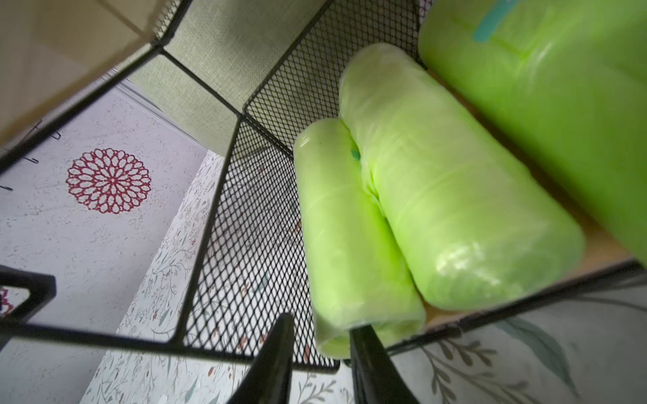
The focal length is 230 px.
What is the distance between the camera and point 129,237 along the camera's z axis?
2.074 ft

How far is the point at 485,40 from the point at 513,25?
0.034 feet

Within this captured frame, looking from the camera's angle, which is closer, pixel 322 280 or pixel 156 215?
pixel 322 280

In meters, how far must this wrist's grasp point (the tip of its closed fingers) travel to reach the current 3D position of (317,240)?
0.034

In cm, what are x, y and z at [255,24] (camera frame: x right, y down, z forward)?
(-5.0, -12.4, 17.3)

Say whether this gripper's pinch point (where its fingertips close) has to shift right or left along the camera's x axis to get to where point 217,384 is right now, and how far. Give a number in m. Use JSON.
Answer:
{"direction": "left", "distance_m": 0.094}

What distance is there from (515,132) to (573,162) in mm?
23

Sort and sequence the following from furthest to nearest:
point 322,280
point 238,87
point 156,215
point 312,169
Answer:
point 156,215 > point 238,87 > point 312,169 > point 322,280

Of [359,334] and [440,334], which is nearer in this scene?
[359,334]

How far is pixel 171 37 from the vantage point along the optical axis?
0.488ft

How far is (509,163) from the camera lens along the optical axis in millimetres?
70

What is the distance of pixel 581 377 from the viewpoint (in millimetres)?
78

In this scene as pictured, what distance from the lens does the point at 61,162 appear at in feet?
1.835

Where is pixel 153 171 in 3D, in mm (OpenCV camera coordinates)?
(-517, -76, 696)

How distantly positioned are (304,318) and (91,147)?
2.528ft

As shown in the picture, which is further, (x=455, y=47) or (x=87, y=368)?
(x=87, y=368)

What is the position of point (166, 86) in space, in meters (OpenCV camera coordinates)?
(-0.171, -0.116, 0.250)

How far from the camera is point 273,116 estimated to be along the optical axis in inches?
8.17

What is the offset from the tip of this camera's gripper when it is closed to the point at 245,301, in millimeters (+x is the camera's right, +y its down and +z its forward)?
(-78, 48, 136)

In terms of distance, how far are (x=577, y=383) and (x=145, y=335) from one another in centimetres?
51.9

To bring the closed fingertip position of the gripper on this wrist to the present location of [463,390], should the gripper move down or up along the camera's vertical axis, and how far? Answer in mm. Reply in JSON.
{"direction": "down", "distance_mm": 26}

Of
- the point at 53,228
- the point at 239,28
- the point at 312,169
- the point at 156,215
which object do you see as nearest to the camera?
the point at 312,169

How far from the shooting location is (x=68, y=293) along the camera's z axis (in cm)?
53.6

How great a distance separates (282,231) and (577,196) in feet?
0.699

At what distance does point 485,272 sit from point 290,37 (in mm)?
191

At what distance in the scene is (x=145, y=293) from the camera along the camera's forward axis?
0.498 meters

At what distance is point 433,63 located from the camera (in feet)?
0.425
